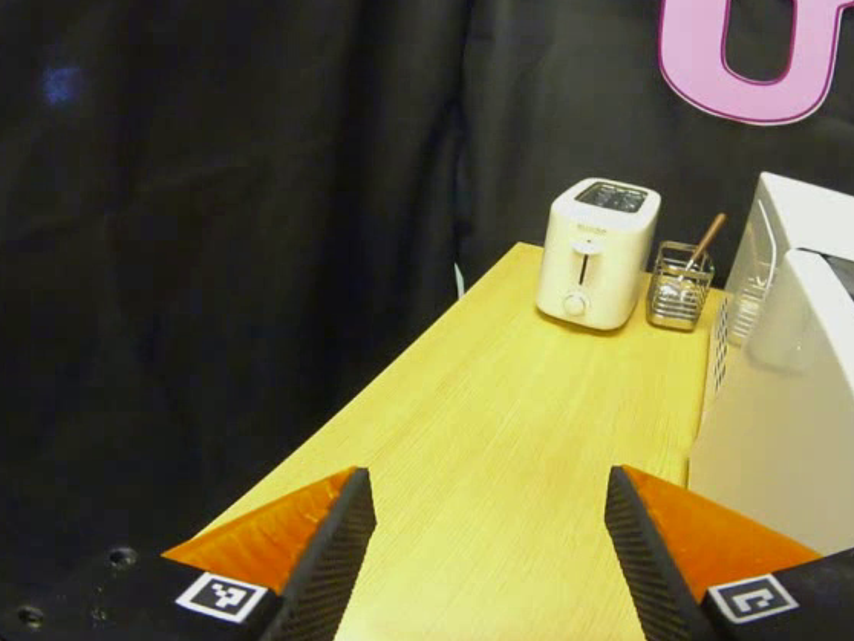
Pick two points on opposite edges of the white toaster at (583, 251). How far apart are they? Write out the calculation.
Real span ≈ 12.3 cm
Opposite edges: (544, 242), (644, 265)
Span in the image = √((644 - 544)² + (265 - 242)²) = 103 px
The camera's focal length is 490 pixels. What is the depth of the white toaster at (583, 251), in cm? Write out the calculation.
Distance = focal length × real span / span in the image = 490 × 12.3 / 103 = 58.5 cm
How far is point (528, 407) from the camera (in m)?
0.456
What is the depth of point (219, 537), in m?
0.085
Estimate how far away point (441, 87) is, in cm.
73.3
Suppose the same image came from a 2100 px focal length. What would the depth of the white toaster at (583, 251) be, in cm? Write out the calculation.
Distance = focal length × real span / span in the image = 2100 × 12.3 / 103 = 250.8 cm
